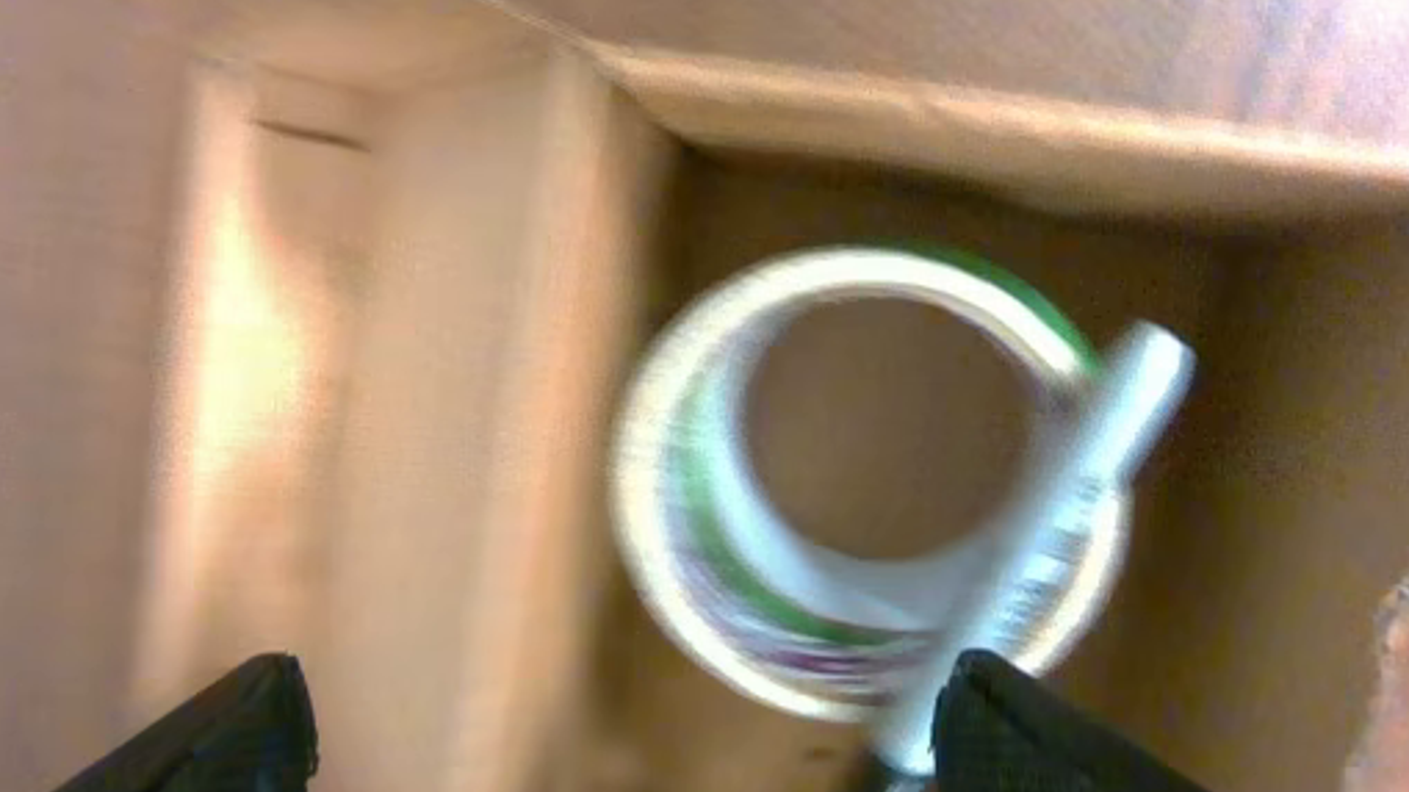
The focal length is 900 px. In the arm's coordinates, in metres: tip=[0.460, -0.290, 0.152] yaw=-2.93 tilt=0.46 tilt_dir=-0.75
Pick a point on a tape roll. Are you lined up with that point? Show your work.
Tape roll: at (798, 618)
Where the gripper would land: (792, 463)
Error right in the picture: about 0.008 m
Error up in the picture: about -0.023 m
Picture right, in the arm's axes = (cos(yaw), sin(yaw)) = (cos(-2.93), sin(-2.93)) = (-0.978, -0.210)
Picture up, in the arm's axes = (-sin(yaw), cos(yaw)) = (0.210, -0.978)
Move = error right * picture right + error up * picture up = 0.008 * (-0.978, -0.210) + (-0.023) * (0.210, -0.978) = (-0.013, 0.021) m
New position = tip + move = (0.460, -0.290) + (-0.013, 0.021) = (0.447, -0.269) m
Distance to move = sqrt((-0.013)^2 + 0.021^2) = 0.025 m
Lined up (within 0.02 m)? 0.025 >= 0.02, so no
